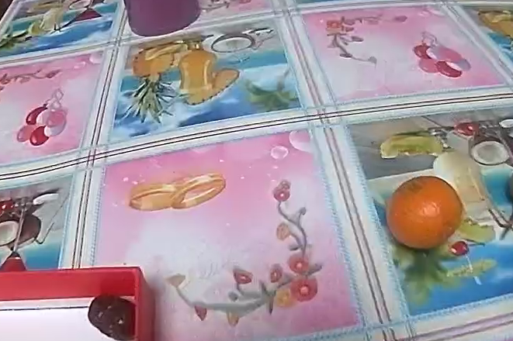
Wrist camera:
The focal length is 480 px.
the orange at [424, 208] real width ... 1.4 in
camera range to the orange at [424, 208] ... 8.1 in
